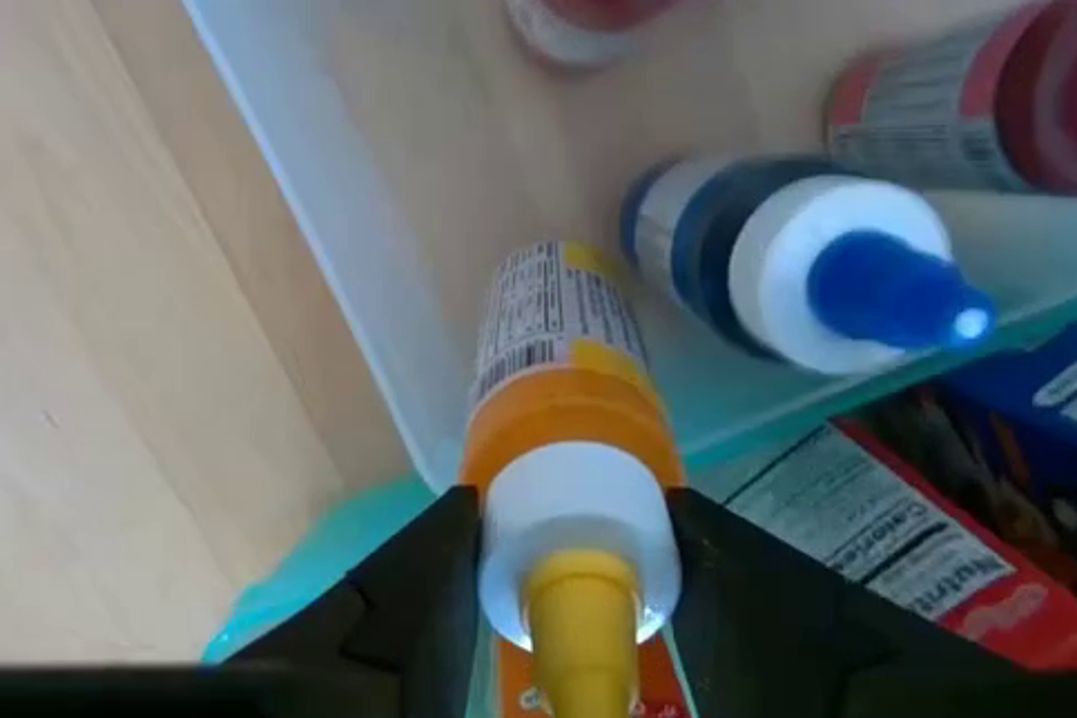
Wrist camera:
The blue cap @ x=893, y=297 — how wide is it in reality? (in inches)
0.5 in

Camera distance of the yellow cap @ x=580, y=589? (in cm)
8.2 cm

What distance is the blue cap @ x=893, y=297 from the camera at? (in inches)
3.3 in

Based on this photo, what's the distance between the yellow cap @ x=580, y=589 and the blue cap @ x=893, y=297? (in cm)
5.0 cm

